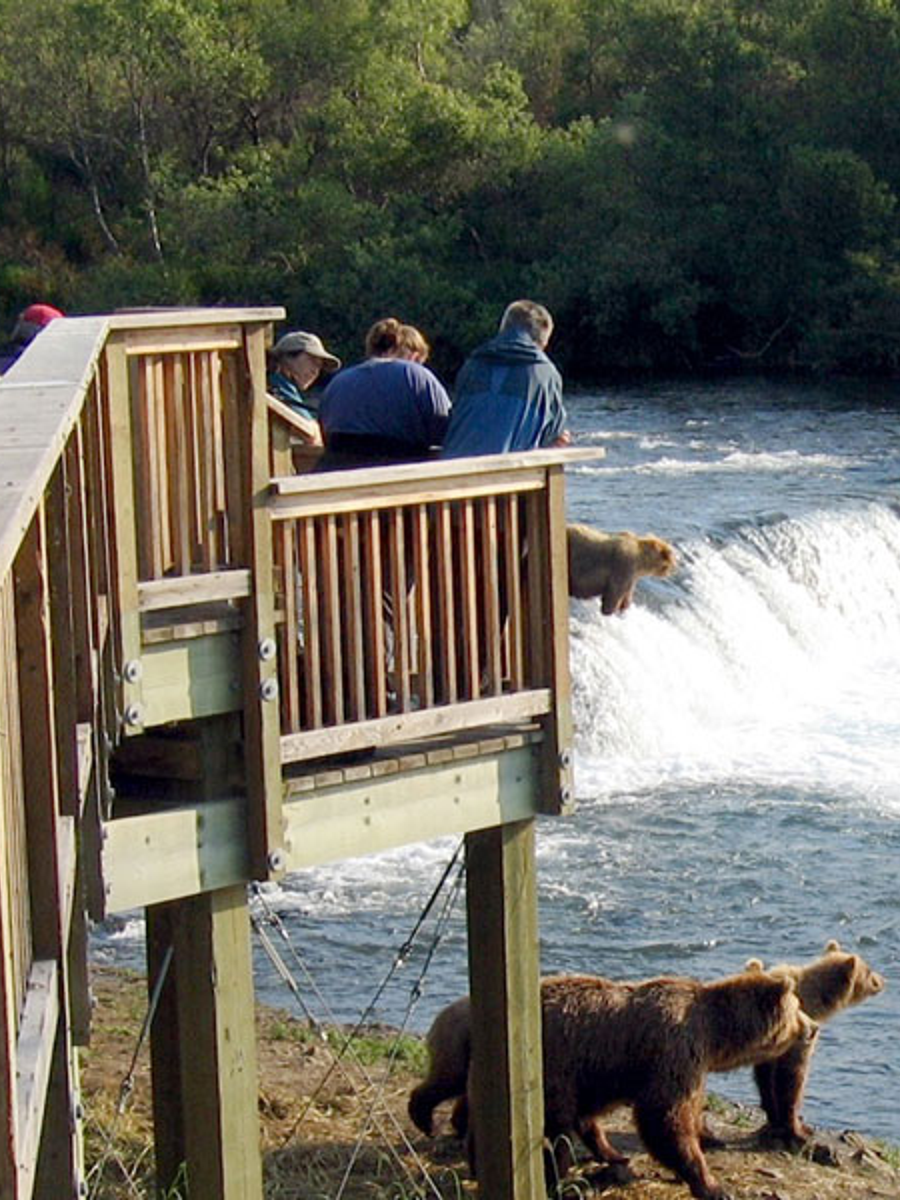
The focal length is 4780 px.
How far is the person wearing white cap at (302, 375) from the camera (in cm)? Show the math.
Edge pixels: (314, 334), (283, 404)
Physical size ≈ 29.1 cm
Apparent size = √((314 − 283)² + (404 − 334)²) = 77 px
Depth = focal length × physical size / apparent size = 4780 × 29.1 / 77 = 1806.5 cm
